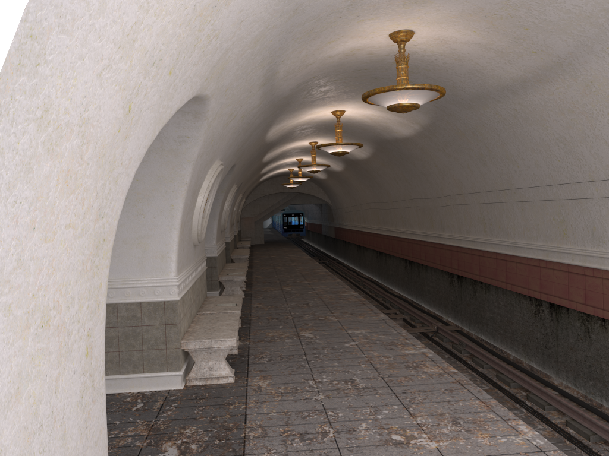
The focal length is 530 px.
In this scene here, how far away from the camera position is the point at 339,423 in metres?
4.67

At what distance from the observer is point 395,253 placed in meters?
17.9

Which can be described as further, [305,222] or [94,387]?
[305,222]

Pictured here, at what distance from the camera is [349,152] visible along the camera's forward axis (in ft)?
55.5

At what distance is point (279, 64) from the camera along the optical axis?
5769mm

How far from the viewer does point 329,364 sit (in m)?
6.47

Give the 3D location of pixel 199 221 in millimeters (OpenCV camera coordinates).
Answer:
(-1371, -82, 6887)

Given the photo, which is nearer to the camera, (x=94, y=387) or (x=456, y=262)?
(x=94, y=387)

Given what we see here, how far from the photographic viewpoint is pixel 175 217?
5653 millimetres

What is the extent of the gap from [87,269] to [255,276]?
13.2 meters

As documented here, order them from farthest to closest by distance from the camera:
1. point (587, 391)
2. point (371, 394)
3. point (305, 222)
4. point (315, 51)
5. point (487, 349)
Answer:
point (305, 222), point (487, 349), point (587, 391), point (315, 51), point (371, 394)

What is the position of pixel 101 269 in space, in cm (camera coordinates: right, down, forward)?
(-110, 23, 286)

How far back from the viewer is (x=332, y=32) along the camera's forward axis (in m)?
5.70

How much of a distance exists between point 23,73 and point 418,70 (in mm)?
7124

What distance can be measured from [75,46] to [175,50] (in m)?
1.12

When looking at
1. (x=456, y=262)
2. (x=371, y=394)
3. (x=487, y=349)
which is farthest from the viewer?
(x=456, y=262)

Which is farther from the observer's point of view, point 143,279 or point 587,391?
point 587,391

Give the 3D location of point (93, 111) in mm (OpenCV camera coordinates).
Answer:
(-858, -473, 2146)

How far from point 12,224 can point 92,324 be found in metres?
1.17

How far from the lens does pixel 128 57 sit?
227 centimetres

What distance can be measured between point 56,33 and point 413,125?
32.6 ft

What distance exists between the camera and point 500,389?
868 cm

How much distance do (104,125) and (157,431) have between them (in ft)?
10.6
